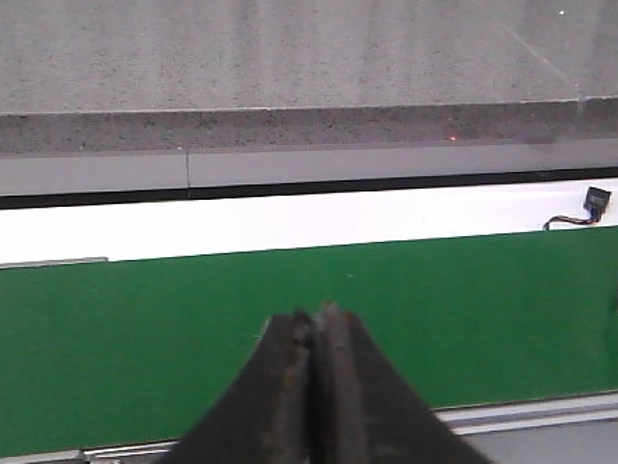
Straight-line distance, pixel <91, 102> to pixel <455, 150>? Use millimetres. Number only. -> 344
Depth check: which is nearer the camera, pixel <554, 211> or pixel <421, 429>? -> pixel <421, 429>
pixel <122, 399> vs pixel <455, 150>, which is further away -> pixel <455, 150>
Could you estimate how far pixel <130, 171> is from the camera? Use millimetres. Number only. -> 636
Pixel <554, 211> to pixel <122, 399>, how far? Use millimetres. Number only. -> 453
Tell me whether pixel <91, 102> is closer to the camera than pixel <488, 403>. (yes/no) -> No.
